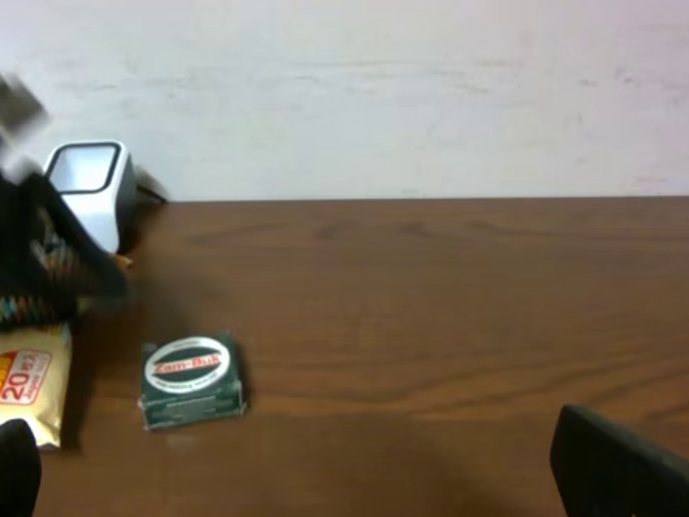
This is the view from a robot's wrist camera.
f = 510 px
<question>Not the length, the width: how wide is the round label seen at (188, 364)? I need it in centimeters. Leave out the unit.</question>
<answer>5.5</answer>
